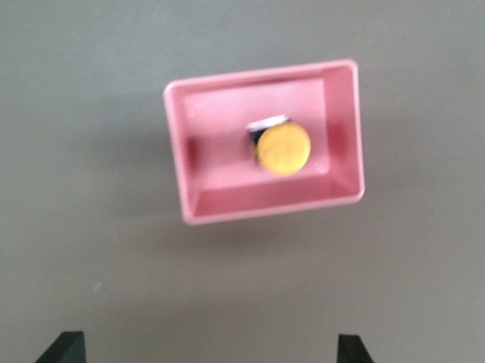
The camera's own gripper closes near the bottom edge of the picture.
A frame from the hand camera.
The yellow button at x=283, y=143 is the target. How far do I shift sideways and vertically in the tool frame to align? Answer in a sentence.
Move the gripper 4.2 cm right and 7.5 cm up.
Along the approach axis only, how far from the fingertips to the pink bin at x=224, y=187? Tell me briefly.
Close to 24.3 cm.
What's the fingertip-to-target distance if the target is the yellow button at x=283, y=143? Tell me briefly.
About 18.3 cm straight-line.
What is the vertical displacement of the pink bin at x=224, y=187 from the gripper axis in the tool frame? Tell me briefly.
Should be 3.4 cm up.
